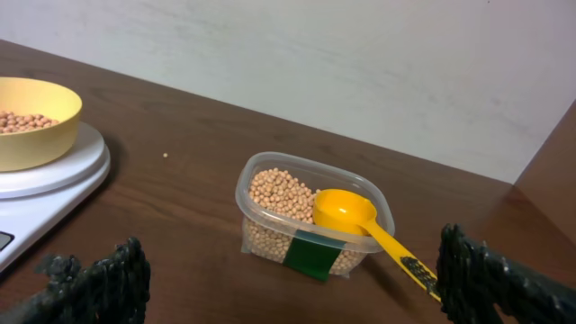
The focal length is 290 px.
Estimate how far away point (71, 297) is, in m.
0.065
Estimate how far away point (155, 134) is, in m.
0.440
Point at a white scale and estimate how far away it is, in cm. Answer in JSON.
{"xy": [42, 190], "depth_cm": 25.9}
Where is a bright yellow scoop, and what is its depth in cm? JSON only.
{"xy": [345, 211], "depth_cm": 29.7}
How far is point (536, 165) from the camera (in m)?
0.619
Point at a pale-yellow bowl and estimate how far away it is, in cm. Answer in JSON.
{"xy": [32, 148], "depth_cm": 24.6}
